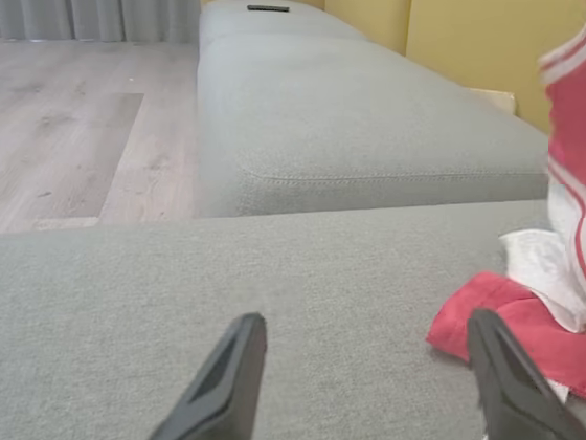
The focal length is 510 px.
1. What depth would a depth sensor at the camera report for the spot at column 218, row 302?
It's about 32 cm away.
2. closer to camera: the spot at column 459, row 315 or the spot at column 505, row 415?
That's the spot at column 505, row 415.
3. How much depth separates the spot at column 168, row 334 from the spot at column 364, row 258?
About 8 cm.
4. The spot at column 60, row 345 is how far from the camera?
It's about 29 cm away.
5. Measure the spot at column 364, row 258 to the spot at column 459, row 315, straight line.
Looks like 11 cm.
